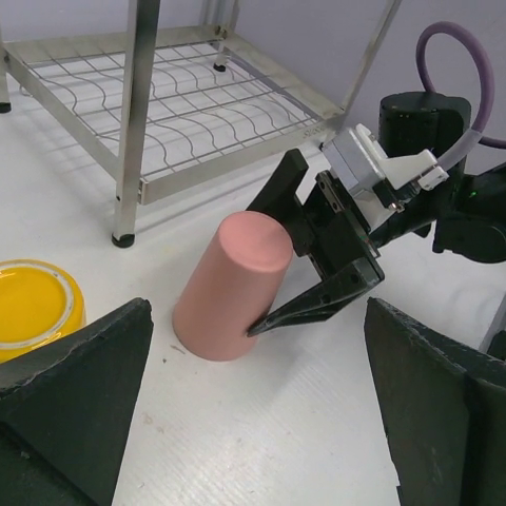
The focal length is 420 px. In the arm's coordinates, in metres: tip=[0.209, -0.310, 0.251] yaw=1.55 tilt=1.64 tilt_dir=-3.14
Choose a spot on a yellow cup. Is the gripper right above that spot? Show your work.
Yellow cup: at (17, 306)
Spot straight below the gripper: (168, 484)
Gap right in the image: about -0.127 m
Gap up in the image: about 0.075 m
Image right, in the arm's axes = (cos(yaw), sin(yaw)) = (cos(1.55), sin(1.55)) = (0.021, 1.000)
Image up, in the arm's axes = (-sin(yaw), cos(yaw)) = (-1.000, 0.021)
Move = gap right * image right + gap up * image up = -0.127 * (0.021, 1.000) + 0.075 * (-1.000, 0.021) = (-0.078, -0.125) m
New position = tip + move = (0.209, -0.310) + (-0.078, -0.125) = (0.131, -0.435) m
Distance to move = sqrt((-0.078)^2 + (-0.125)^2) = 0.147 m
Lined up (within 0.02 m)? 0.147 >= 0.02, so no
